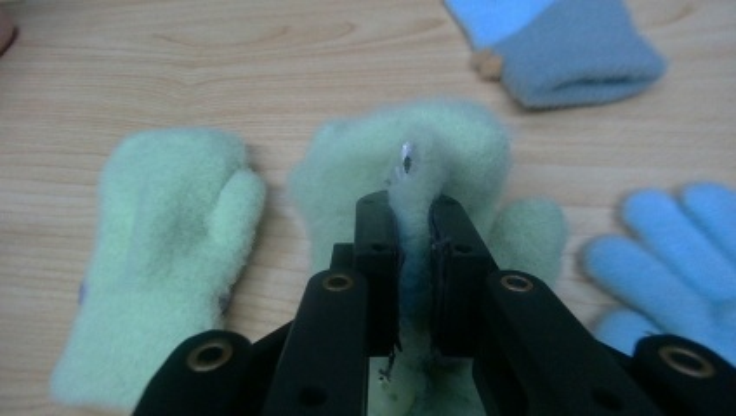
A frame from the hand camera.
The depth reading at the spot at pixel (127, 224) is 0.150 m.
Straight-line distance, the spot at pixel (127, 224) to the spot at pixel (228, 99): 0.088 m.
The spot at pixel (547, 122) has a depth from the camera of 0.163 m.
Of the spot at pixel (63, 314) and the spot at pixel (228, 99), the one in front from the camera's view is the spot at pixel (63, 314).
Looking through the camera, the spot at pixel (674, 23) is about 0.177 m away.
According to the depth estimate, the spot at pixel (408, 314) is 0.079 m from the camera.
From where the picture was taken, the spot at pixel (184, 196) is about 0.142 m away.
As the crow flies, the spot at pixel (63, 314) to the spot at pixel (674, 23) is 0.304 m.
